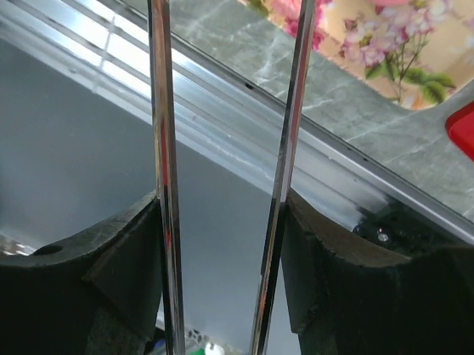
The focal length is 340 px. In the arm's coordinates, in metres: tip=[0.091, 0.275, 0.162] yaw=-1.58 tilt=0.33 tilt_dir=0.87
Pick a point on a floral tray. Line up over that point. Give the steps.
Floral tray: at (418, 51)
Spot straight below the gripper: (280, 60)
Error right in the picture ≈ 0.096 m
Error up in the picture ≈ 0.017 m
Picture right, in the arm's axes = (cos(yaw), sin(yaw)) = (cos(-1.58), sin(-1.58)) = (-0.009, -1.000)
Picture up, in the arm's axes = (-sin(yaw), cos(yaw)) = (1.000, -0.009)
Move = error right * picture right + error up * picture up = 0.096 * (-0.009, -1.000) + 0.017 * (1.000, -0.009) = (0.016, -0.096) m
Target = tip + move = (0.091, 0.275) + (0.016, -0.096) = (0.107, 0.179) m
Length of the move = sqrt(0.016^2 + (-0.096)^2) = 0.097 m
Lined up already (within 0.02 m)? 0.097 >= 0.02, so no
